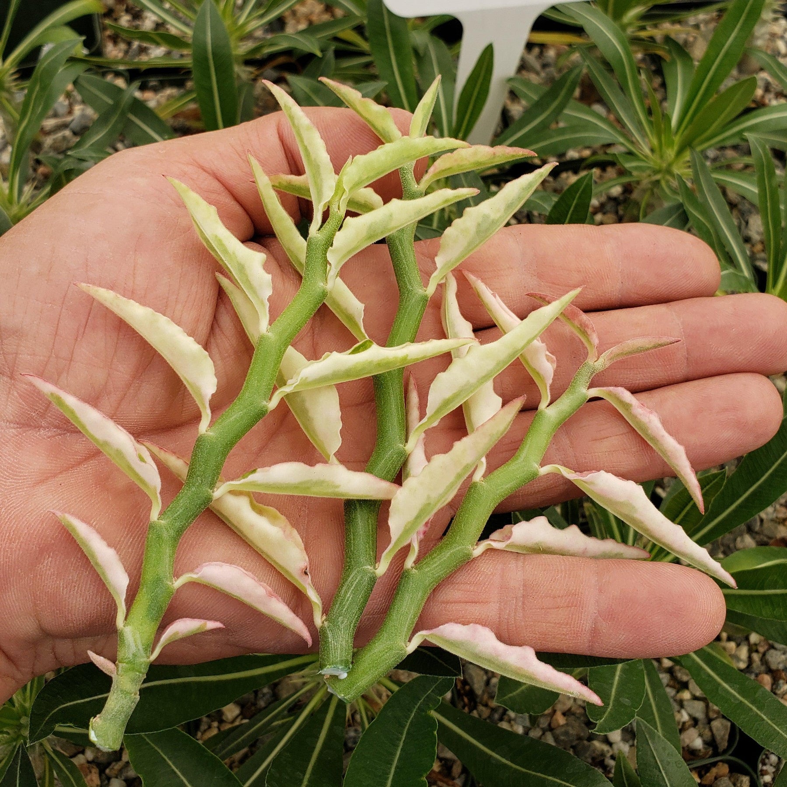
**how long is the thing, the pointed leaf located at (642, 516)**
4.3 centimeters

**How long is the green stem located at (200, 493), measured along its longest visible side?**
10.7 centimeters

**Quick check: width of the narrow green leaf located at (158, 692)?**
1.3 centimeters

